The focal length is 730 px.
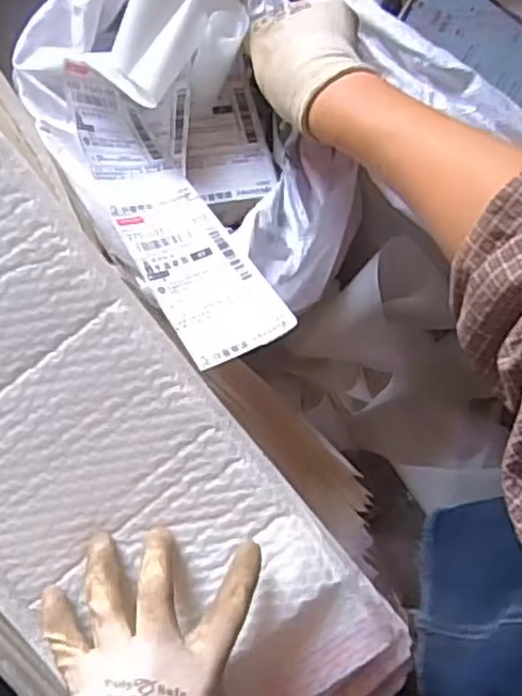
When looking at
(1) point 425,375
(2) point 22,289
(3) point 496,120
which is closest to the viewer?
(2) point 22,289

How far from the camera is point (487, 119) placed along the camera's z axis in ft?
1.698

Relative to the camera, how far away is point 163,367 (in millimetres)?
446

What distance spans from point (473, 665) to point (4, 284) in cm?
41.4

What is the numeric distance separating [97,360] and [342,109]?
213mm

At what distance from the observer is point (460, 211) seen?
380 mm

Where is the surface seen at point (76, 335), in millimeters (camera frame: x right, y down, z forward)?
(-111, -8, 434)

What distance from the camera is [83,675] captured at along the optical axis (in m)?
0.408

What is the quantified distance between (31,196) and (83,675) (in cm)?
26.7

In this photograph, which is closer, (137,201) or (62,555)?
(62,555)

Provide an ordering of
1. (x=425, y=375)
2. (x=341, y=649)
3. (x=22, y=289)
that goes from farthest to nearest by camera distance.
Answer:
1. (x=425, y=375)
2. (x=341, y=649)
3. (x=22, y=289)

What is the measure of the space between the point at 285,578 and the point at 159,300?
18.8cm

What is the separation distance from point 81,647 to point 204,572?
0.082 meters

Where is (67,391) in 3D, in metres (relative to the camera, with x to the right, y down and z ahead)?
(-0.116, 0.025, 0.438)

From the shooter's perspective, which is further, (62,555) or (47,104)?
(47,104)

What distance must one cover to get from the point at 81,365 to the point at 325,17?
280 mm

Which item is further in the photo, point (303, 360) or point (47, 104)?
point (303, 360)

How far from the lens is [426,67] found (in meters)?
0.511

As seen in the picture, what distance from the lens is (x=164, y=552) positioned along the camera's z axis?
1.408 ft

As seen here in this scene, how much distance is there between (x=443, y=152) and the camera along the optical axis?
1.297 ft

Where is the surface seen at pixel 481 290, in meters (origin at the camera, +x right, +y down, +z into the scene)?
(0.105, -0.028, 0.348)

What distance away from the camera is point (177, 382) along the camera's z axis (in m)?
0.448

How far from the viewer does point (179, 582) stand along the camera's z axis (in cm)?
46.0
